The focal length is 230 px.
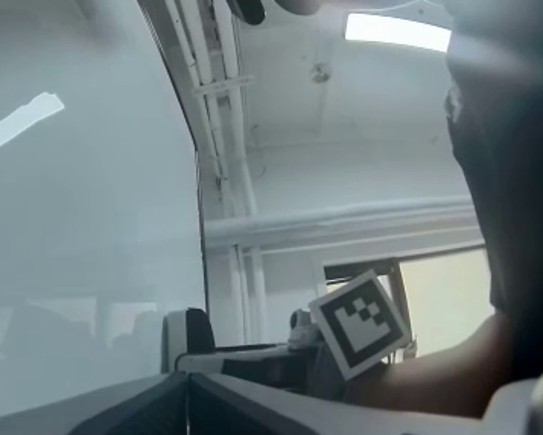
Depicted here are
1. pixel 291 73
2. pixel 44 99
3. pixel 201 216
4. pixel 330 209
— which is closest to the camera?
pixel 44 99

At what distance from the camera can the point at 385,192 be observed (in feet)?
8.909

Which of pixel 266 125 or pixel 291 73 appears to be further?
pixel 266 125

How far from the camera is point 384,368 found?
0.177m

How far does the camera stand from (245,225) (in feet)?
6.088

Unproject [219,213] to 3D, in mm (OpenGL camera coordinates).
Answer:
(-507, 46, -2289)

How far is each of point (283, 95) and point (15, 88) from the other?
270.5 cm

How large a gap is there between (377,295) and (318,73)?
84.50 inches

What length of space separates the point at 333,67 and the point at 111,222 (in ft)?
8.975

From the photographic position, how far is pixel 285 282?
7.204 feet

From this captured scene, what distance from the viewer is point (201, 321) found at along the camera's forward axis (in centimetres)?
19.6

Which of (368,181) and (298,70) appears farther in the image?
(368,181)

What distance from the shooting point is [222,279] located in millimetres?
2132

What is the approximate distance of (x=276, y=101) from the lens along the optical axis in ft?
8.192

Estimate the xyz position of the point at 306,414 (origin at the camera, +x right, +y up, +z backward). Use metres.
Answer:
(0.016, -0.062, -0.061)

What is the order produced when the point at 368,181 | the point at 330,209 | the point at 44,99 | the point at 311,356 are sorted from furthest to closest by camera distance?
the point at 368,181, the point at 330,209, the point at 311,356, the point at 44,99

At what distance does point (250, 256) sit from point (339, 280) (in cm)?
95.2

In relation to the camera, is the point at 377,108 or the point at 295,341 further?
the point at 377,108

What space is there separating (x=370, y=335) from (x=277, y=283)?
2.078 metres

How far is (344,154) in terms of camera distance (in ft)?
9.439

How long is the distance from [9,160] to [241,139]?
6.946ft

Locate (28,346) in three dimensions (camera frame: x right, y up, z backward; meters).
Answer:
(-0.090, -0.048, -0.045)

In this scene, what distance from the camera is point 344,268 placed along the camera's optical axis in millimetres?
2405
